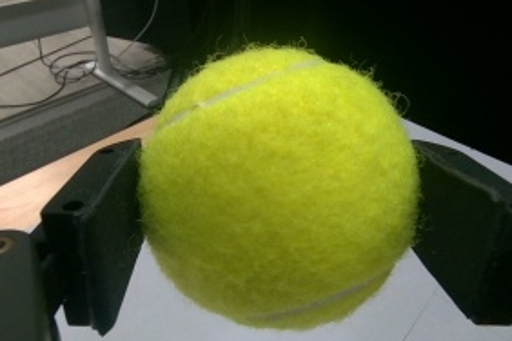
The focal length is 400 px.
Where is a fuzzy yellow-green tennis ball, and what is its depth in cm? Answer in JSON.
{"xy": [278, 184], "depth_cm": 8.1}
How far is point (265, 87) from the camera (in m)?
0.085
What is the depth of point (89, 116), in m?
1.719
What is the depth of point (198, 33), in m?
1.737
